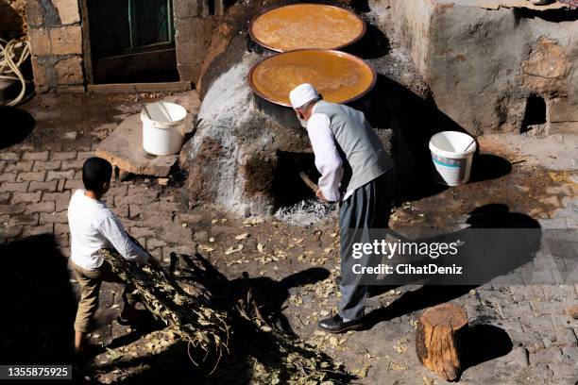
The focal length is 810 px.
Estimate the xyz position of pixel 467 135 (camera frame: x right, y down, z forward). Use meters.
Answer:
(1.98, -0.63, 8.94)

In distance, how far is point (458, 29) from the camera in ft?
28.8

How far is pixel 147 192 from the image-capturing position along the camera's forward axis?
28.8ft

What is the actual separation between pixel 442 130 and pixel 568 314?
2.97 metres

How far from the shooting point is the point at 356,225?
672 centimetres

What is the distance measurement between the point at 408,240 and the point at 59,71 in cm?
535

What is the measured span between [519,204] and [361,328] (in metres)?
2.54

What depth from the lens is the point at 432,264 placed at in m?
7.66

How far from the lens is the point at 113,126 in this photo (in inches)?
393

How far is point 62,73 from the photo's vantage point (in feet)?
34.7

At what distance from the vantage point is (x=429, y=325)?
6.38 m

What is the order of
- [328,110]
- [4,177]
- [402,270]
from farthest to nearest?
[4,177], [402,270], [328,110]

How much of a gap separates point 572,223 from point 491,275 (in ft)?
4.07

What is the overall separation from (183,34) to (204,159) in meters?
2.63

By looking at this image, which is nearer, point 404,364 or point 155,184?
point 404,364

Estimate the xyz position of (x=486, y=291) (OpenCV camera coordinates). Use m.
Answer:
(1.80, 0.90, 7.35)

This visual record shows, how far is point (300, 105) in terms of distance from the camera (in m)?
6.50

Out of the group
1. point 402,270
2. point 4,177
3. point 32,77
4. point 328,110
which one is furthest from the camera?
point 32,77

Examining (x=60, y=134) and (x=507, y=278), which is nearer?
(x=507, y=278)

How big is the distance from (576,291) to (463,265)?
1.03 meters

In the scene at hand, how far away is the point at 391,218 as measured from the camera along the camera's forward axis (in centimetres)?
834

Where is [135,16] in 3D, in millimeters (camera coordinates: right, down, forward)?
(-1977, -2268, 10422)

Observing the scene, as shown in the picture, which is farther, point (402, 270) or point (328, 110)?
point (402, 270)
